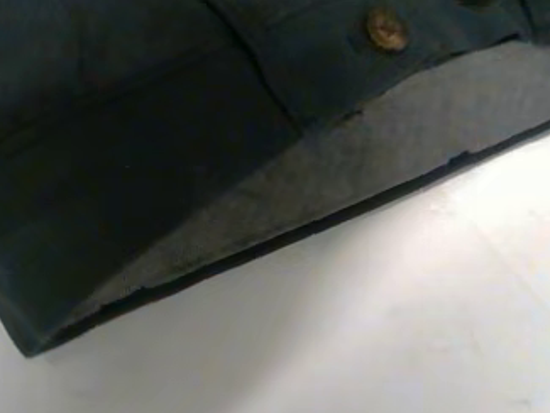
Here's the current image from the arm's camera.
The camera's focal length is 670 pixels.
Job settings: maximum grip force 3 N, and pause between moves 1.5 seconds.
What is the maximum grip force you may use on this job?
3 N
How far into the scene is the spot at x=342, y=173, counting from the camera? Spell it out.
twenty-two centimetres
Who's closer to the camera, pixel x=418, y=115 or pixel x=159, y=48?
pixel x=159, y=48
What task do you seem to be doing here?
Handling or folding a garment
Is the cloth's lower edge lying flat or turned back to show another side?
Turned back, showing a greyer side
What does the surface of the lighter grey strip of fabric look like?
It looks slightly mottled, with a faint woven texture.
